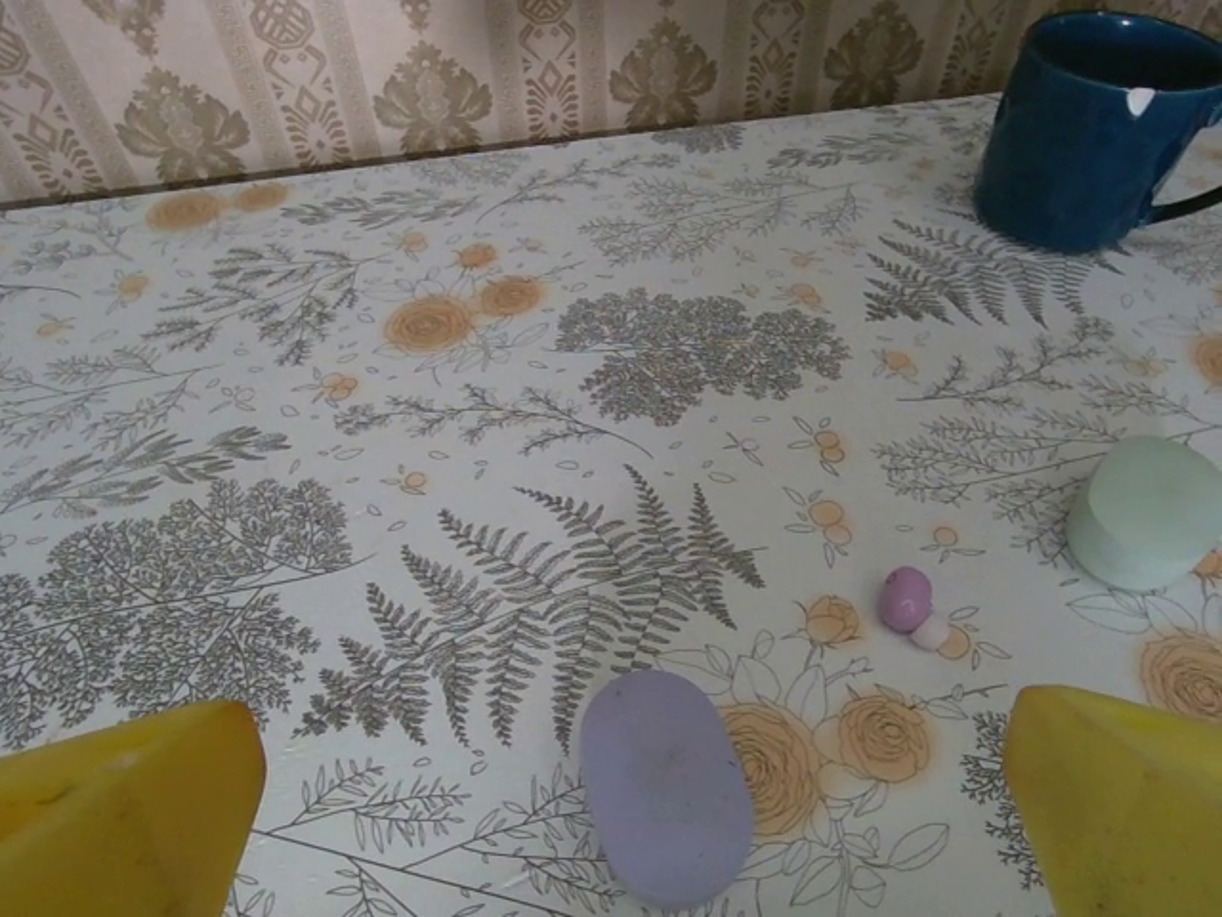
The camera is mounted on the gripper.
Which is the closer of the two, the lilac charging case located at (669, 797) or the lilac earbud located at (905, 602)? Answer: The lilac charging case is closer.
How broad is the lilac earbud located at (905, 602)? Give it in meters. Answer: I'd estimate 0.016 meters.
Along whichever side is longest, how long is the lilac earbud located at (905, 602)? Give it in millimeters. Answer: Probably 26 millimeters.
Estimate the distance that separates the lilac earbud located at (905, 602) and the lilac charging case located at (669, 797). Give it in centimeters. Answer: It's about 10.4 centimeters.
